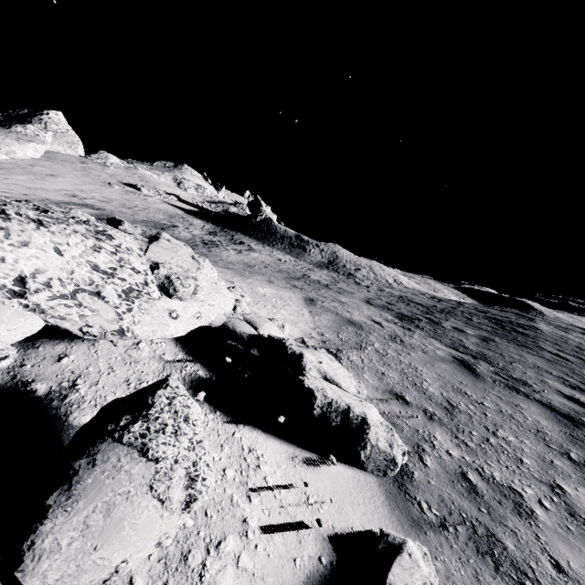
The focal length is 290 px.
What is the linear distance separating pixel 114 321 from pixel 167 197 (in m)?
40.9

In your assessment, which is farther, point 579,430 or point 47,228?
point 579,430

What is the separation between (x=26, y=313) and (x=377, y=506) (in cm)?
282

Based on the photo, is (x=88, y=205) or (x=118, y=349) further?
(x=88, y=205)

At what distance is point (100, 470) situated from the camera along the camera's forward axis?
1.37 meters

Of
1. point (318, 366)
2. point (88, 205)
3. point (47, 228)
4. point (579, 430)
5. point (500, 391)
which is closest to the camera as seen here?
point (47, 228)

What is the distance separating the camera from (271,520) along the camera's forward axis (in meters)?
1.82

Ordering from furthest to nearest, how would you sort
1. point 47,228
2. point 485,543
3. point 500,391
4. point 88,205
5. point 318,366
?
point 88,205 > point 500,391 > point 318,366 > point 485,543 > point 47,228

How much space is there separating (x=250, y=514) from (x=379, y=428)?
60.2 inches

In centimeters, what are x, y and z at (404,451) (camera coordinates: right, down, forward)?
(113, 160, 295)

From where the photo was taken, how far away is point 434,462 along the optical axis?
9.97 feet

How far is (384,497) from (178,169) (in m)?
62.6

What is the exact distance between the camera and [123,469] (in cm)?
140

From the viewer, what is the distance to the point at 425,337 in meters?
7.85

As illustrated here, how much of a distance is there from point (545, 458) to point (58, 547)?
4.77 m

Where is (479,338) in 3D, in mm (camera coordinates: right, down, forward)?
(5787, 1429, 9055)

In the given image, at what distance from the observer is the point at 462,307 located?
17375 millimetres

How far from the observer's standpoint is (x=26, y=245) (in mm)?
1838

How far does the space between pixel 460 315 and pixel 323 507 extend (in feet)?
44.4

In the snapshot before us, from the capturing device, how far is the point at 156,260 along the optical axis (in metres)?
3.00

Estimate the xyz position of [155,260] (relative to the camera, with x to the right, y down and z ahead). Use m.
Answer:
(-1.40, -0.33, 2.99)

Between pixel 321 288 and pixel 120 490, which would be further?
pixel 321 288

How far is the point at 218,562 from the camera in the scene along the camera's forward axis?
4.94 feet
